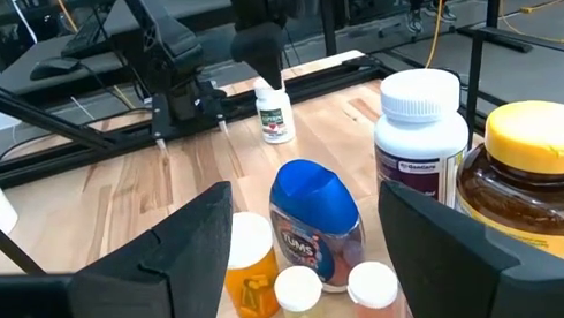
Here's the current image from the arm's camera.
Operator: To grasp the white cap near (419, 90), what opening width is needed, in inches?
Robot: 1.9 inches
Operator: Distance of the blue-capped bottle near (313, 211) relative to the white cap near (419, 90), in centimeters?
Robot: 10.4 centimeters
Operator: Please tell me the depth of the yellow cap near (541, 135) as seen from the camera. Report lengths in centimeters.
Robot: 16.7 centimeters
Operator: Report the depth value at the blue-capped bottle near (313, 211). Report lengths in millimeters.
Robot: 231 millimeters
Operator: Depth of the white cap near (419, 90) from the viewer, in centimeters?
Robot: 24.1 centimeters
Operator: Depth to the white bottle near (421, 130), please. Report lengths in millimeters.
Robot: 243 millimeters
